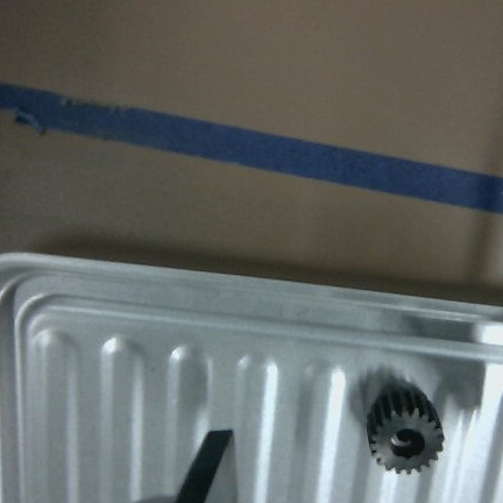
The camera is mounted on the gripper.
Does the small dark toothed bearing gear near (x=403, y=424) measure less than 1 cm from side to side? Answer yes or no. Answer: no
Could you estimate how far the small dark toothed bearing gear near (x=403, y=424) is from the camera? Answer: approx. 154 mm
